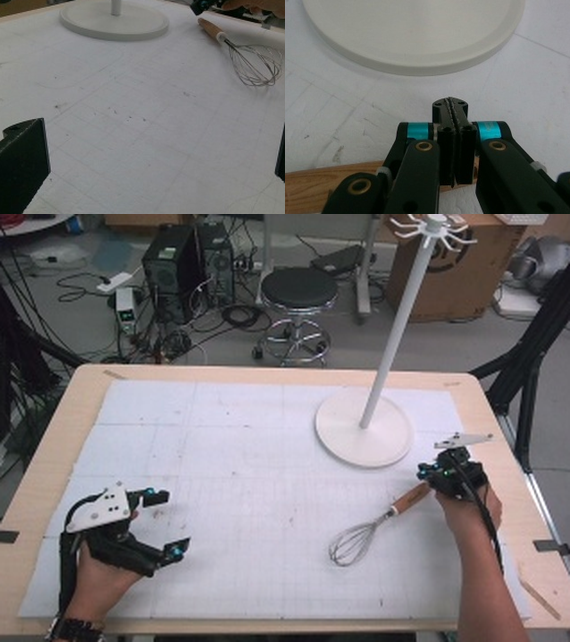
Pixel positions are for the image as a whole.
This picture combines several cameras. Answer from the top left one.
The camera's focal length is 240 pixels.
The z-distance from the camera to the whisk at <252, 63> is 0.38 metres.
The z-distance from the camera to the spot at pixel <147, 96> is 0.27 metres.
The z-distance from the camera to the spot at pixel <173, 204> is 0.17 metres.
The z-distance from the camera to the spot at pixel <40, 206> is 0.15 metres.
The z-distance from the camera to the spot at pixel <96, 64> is 0.32 metres.
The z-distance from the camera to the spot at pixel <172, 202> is 0.17 metres.
